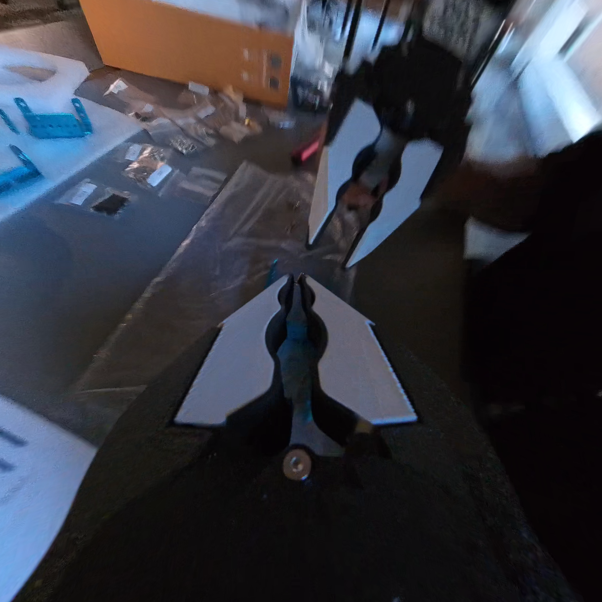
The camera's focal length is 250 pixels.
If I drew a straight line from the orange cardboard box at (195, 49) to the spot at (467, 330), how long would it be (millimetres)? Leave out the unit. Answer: 528
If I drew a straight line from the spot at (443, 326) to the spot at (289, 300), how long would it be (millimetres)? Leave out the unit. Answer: 207
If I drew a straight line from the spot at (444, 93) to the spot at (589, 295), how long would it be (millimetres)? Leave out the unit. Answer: 200
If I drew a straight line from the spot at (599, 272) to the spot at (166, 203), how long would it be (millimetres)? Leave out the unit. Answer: 407
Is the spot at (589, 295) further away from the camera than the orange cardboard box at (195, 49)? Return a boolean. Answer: false
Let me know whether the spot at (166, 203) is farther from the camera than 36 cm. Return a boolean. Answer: false
